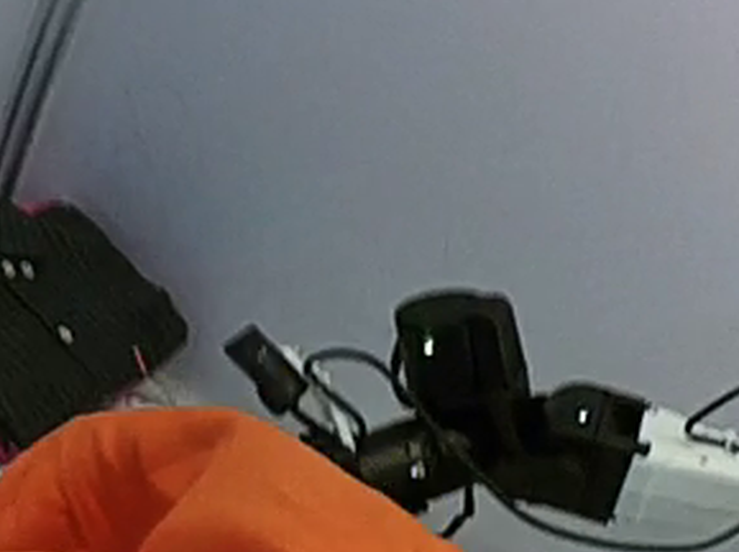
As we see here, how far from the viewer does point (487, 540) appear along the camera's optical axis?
0.847 meters

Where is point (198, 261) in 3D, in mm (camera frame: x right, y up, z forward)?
(-170, 13, 848)

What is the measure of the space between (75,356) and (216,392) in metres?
0.197

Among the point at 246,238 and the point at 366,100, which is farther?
the point at 246,238

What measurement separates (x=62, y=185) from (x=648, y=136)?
605 millimetres

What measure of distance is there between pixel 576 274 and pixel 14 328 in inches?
18.88

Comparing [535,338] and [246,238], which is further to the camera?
[246,238]

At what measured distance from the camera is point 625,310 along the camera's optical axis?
0.696 m

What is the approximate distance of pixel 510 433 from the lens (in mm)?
504

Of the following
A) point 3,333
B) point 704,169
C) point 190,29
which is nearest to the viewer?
point 704,169

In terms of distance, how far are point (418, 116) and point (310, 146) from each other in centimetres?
10.7

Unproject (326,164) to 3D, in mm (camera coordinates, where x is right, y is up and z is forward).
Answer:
(-38, 98, 756)

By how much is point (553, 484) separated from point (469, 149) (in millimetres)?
312

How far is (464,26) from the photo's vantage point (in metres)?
0.665

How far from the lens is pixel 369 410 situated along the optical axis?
0.821 meters

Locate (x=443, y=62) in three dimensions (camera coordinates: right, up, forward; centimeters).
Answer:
(6.0, 17.3, 68.3)

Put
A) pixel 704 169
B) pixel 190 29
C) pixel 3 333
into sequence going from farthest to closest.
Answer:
pixel 190 29, pixel 3 333, pixel 704 169

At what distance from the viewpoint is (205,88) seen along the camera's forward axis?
779mm

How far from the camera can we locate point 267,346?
0.527 metres

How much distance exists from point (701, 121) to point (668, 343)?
0.188m

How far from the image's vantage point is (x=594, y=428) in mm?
497

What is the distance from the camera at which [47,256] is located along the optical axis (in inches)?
30.90
